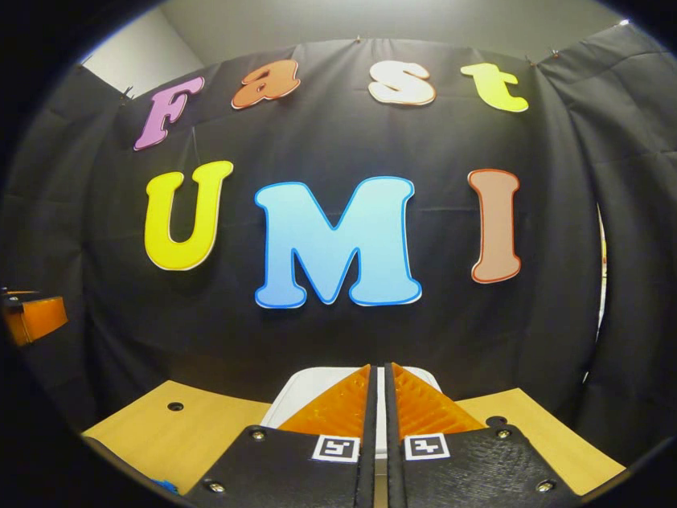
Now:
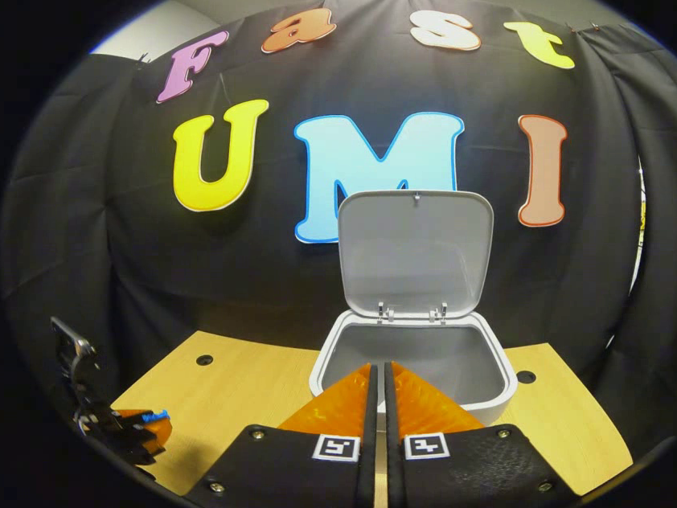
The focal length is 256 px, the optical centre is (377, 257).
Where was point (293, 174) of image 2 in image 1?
[254, 241]
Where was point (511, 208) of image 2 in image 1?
[464, 267]
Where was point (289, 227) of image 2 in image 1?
[250, 292]
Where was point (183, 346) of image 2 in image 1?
[155, 391]
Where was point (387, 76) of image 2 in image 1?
[343, 140]
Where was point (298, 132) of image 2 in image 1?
[259, 198]
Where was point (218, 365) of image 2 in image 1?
[188, 412]
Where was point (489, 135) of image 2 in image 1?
[439, 195]
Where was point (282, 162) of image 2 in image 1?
[244, 228]
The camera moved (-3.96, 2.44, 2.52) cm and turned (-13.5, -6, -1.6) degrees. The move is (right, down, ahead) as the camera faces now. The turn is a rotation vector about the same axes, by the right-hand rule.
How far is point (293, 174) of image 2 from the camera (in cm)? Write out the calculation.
Match in image 1: (254, 241)
Lens distortion: too large to triangulate
Estimated depth ~ 48.2 cm
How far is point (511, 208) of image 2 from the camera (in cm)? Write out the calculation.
Match in image 1: (464, 267)
Lens distortion: too large to triangulate
Estimated depth ~ 48.8 cm
